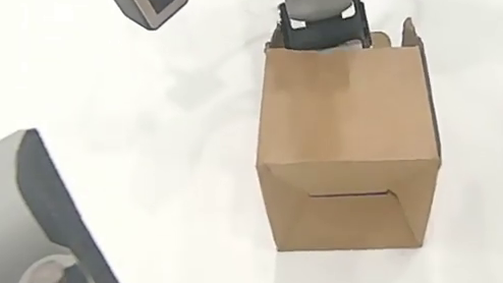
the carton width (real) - 8.1 centimeters
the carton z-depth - 22.9 centimeters
